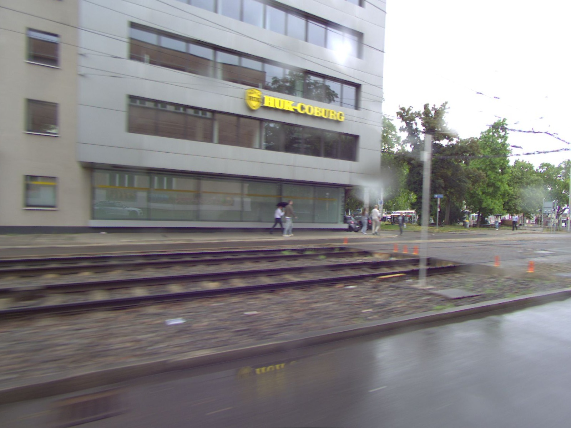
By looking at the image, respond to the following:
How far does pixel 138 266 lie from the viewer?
8.93 meters

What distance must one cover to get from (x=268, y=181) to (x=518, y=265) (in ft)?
50.6

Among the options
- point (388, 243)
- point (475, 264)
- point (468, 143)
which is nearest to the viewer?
point (475, 264)

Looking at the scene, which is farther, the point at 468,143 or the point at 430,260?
the point at 468,143

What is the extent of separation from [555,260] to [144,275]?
38.7 feet

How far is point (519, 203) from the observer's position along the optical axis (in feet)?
167

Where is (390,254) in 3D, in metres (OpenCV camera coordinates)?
(3.79, 1.40, 12.44)

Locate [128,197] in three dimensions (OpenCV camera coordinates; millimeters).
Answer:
(-8051, -823, 18728)

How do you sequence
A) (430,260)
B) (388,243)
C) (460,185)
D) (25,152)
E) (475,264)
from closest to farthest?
(475,264) < (430,260) < (388,243) < (25,152) < (460,185)

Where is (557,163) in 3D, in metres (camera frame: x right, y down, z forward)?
(60.69, -10.84, 74.37)

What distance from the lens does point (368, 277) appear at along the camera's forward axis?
7853 mm

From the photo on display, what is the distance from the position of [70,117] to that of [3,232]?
569 cm

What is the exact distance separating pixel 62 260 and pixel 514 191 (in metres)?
58.6

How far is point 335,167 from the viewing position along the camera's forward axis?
68.0 feet

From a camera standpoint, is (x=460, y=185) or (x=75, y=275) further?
(x=460, y=185)

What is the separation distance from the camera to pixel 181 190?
1997 cm

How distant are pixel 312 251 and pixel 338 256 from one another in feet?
5.59

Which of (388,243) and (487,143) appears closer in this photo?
(388,243)

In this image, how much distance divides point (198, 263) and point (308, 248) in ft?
15.5

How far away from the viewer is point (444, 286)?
263 inches

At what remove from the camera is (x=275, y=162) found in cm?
1899

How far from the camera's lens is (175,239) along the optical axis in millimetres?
15949

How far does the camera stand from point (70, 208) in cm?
1755
